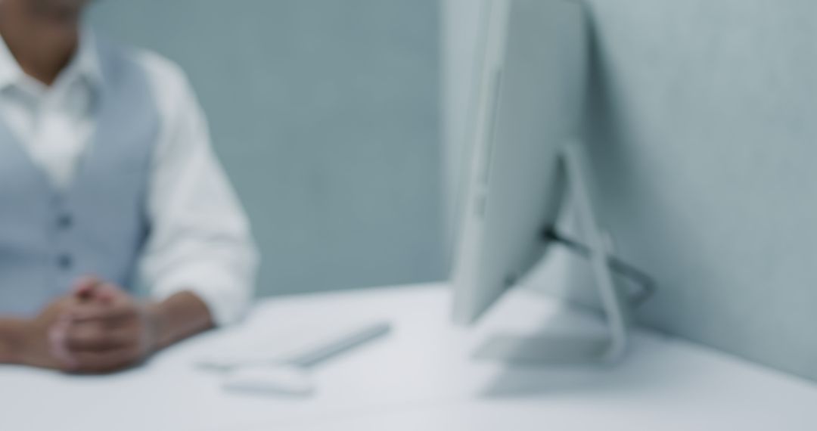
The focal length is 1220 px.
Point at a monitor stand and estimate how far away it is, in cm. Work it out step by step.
Location: (601, 279)
Endpoints: (563, 362), (582, 144)
Span in pixels = sqrt((582 - 563)^2 + (362 - 144)^2) = 219 px
Real span ≈ 24.0 cm
Depth = focal length * real span / span in pixels = 1220 * 24.0 / 219 = 133.7 cm
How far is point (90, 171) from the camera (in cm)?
157.6
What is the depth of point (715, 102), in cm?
128.3
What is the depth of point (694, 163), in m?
1.319
